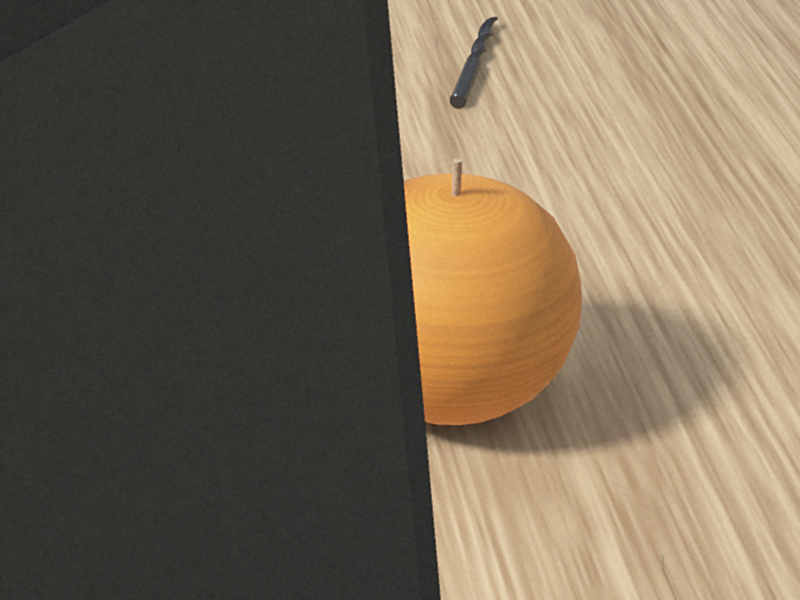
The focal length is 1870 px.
- camera range to the spot at <183, 202>: 288mm
- camera-to-spot at <618, 168> distance: 651mm
- depth of the spot at <396, 27>: 747mm
- the spot at <250, 284> depth: 309mm
- depth at the spot at <787, 183>: 643mm
- depth to the spot at <383, 193>: 344mm
- the spot at <410, 520> depth estimate: 377mm
- the spot at <396, 27> to the spot at <183, 202> dist: 470mm
